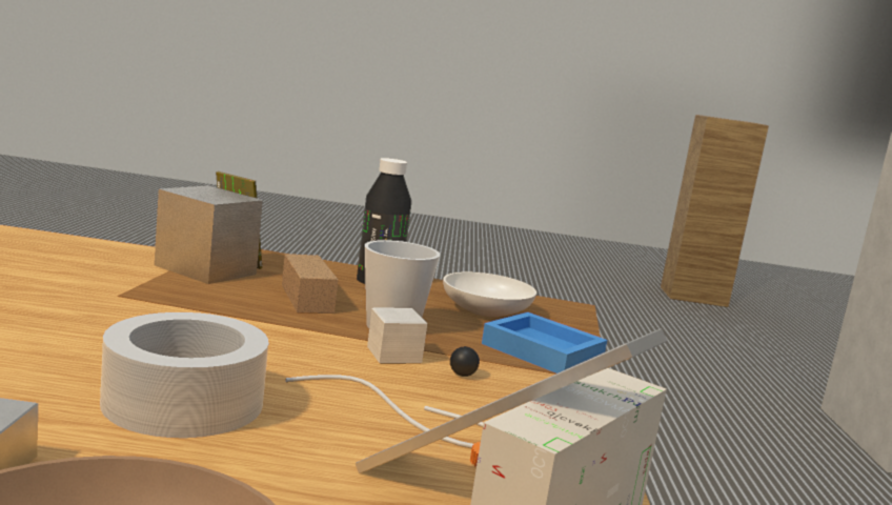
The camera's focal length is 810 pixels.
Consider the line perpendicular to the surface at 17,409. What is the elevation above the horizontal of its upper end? 89°
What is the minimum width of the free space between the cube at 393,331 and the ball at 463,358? 2.5 cm
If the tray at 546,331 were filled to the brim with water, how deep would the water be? 1.2 cm
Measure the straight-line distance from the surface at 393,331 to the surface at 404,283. 7.1 cm
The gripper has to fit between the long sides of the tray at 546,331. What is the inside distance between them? 5.8 cm
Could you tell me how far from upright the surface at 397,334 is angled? 0°
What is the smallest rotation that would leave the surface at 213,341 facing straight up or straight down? 90°
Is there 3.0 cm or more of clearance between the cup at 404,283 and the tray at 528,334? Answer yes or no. yes
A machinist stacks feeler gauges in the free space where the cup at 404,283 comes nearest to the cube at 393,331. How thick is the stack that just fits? 2.4 cm
